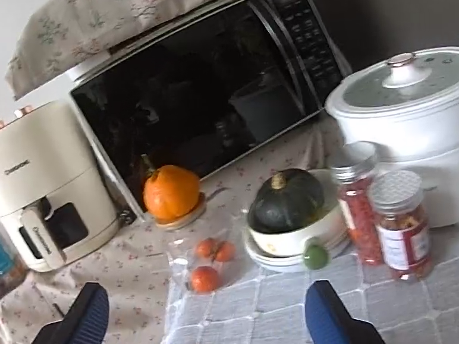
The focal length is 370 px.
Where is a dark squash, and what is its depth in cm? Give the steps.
Position in the image: (290, 200)
Edge pixels: (249, 210), (323, 191)
Span in the image = sqrt((323 - 249)^2 + (210 - 191)^2) = 76 px
Actual span ≈ 10.6 cm
Distance from the camera = focal length * actual span / span in the image = 370 * 10.6 / 76 = 51.6 cm
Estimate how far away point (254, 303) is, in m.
0.473
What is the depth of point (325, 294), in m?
0.101
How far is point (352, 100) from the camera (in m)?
0.429
